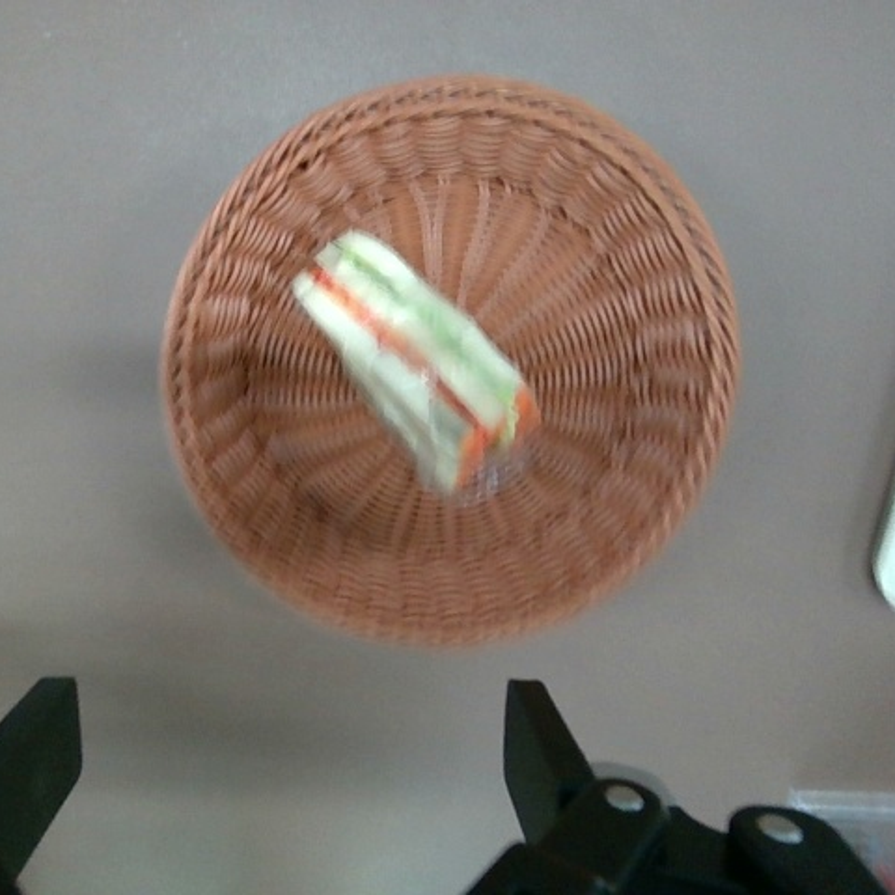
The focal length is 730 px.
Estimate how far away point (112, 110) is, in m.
0.385
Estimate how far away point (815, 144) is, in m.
0.381
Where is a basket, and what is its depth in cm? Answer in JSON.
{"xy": [608, 524], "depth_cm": 41.0}
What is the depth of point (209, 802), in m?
0.522
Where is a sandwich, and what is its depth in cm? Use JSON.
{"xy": [413, 358], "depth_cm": 32.3}
